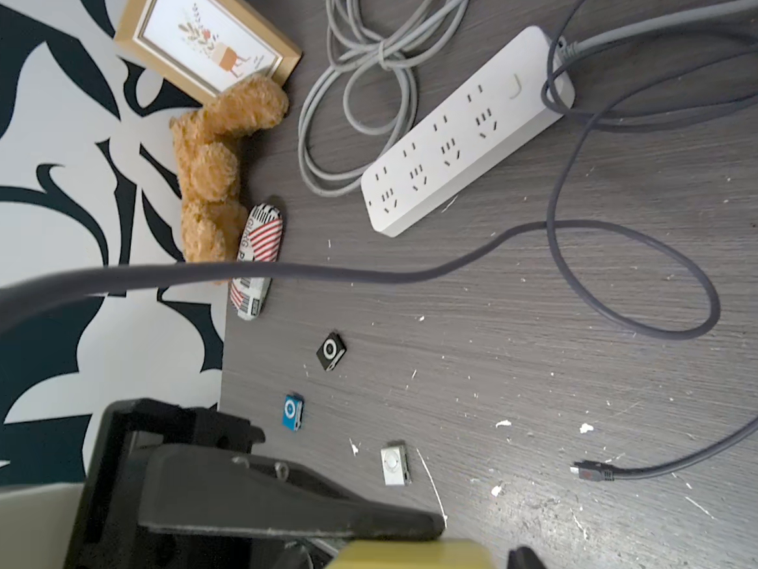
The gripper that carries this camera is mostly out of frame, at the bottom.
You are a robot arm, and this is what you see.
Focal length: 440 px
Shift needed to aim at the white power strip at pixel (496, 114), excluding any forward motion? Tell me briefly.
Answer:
0.070 meters right and 0.065 meters up in the tool frame.
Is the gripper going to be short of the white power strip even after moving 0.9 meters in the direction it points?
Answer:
Nope.
